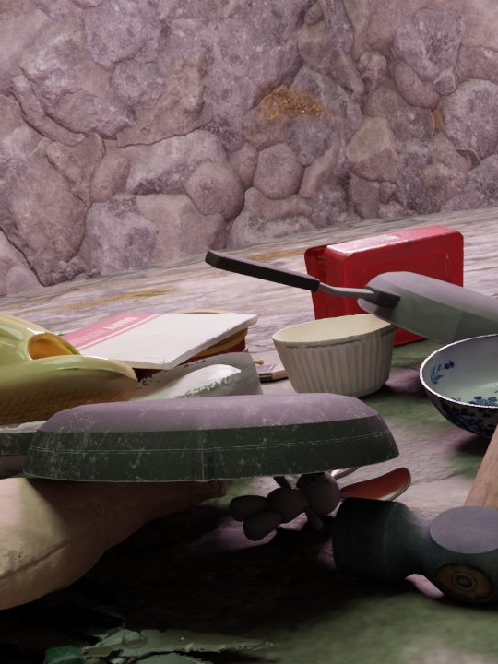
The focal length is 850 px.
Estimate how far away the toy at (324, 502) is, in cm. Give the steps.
Edge pixels: (229, 515), (411, 482)
Physical size ≈ 11.3 cm
Apparent size = √((411 − 229)² + (515 − 482)²) = 185 px
Distance = focal length × physical size / apparent size = 850 × 11.3 / 185 = 51.9 cm
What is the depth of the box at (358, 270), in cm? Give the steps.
Edge pixels: (306, 271), (463, 271)
Physical size ≈ 18.2 cm
Apparent size = 463 − 306 = 157 px
Distance = focal length × physical size / apparent size = 850 × 18.2 / 157 = 98.5 cm
